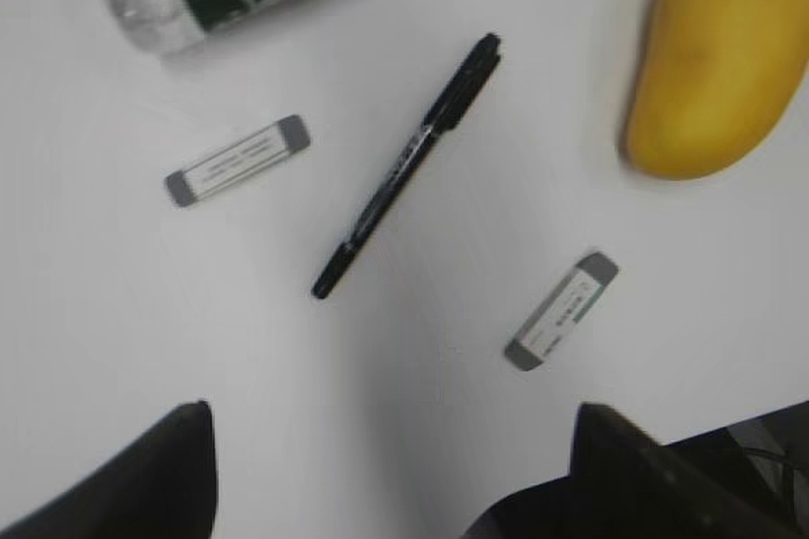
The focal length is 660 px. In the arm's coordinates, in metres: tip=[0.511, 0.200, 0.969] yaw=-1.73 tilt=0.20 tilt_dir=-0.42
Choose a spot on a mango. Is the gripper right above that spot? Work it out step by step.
Mango: pixel (723, 68)
Going straight down, the gripper lands at: (363, 275)
Error right in the image ≈ 0.137 m
Error up in the image ≈ 0.089 m
Image right, in the arm's axes = (cos(yaw), sin(yaw)) = (cos(-1.73), sin(-1.73)) = (-0.159, -0.987)
Image up, in the arm's axes = (-sin(yaw), cos(yaw)) = (0.987, -0.159)
Move = error right × image right + error up × image up = 0.137 × (-0.159, -0.987) + 0.089 × (0.987, -0.159) = (0.066, -0.149) m
Target = tip + move = (0.511, 0.200) + (0.066, -0.149) = (0.577, 0.051) m
Length of the move = √(0.066² + (-0.149)²) = 0.163 m
Lined up (within 0.02 m)? 0.163 ≥ 0.02, so no
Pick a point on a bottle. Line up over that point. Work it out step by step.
Bottle: pixel (165, 12)
Going straight down, the gripper lands at: (363, 275)
Error right in the image ≈ -0.077 m
Error up in the image ≈ 0.109 m
Image right, in the arm's axes = (cos(yaw), sin(yaw)) = (cos(-1.73), sin(-1.73)) = (-0.159, -0.987)
Image up, in the arm's axes = (-sin(yaw), cos(yaw)) = (0.987, -0.159)
Move = error right × image right + error up × image up = -0.077 × (-0.159, -0.987) + 0.109 × (0.987, -0.159) = (0.120, 0.059) m
Target = tip + move = (0.511, 0.200) + (0.120, 0.059) = (0.631, 0.259) m
Length of the move = √(0.120² + 0.059²) = 0.134 m
Lined up already (within 0.02 m)? 0.134 ≥ 0.02, so no
